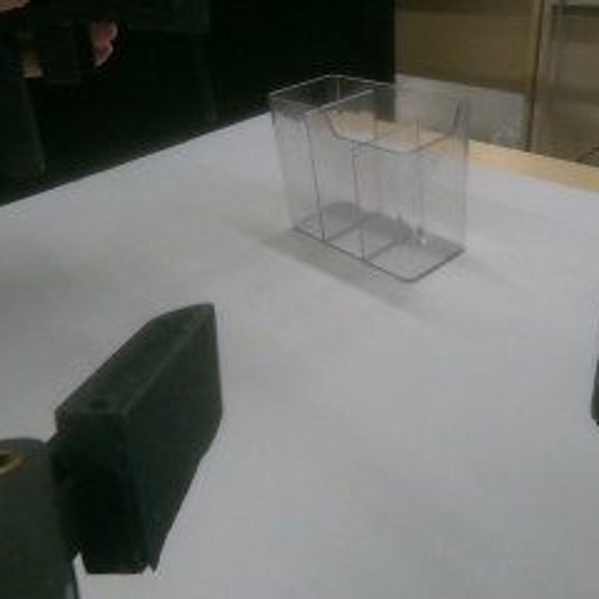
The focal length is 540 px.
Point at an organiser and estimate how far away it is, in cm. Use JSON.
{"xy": [373, 175], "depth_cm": 32.3}
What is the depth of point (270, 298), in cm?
34.8
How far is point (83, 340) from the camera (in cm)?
32.8
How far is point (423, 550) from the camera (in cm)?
20.4
